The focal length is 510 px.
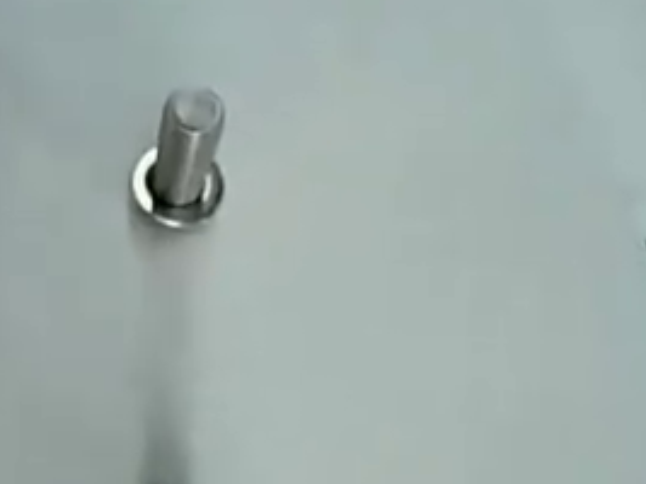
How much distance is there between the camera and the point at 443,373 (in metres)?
0.223

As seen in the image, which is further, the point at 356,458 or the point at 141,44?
the point at 141,44

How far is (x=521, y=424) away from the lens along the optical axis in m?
0.232

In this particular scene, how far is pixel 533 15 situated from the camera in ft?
1.235

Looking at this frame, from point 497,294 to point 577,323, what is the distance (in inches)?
2.54

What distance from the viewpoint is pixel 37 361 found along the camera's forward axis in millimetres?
162

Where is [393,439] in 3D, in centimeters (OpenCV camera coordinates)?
(3.2, 8.0, 20.3)

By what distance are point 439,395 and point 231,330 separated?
0.320ft

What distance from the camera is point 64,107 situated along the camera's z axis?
0.660 feet

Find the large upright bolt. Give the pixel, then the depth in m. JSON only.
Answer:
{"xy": [185, 158], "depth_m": 0.158}

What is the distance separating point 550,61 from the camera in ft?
1.168

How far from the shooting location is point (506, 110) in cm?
30.6

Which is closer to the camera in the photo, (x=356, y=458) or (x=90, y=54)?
(x=356, y=458)

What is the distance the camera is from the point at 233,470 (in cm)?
17.5

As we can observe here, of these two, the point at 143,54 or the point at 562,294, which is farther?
the point at 562,294

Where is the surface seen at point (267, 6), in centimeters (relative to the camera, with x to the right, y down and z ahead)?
(-2.3, -13.2, 26.5)

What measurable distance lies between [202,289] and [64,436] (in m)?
0.077

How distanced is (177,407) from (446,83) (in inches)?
9.17
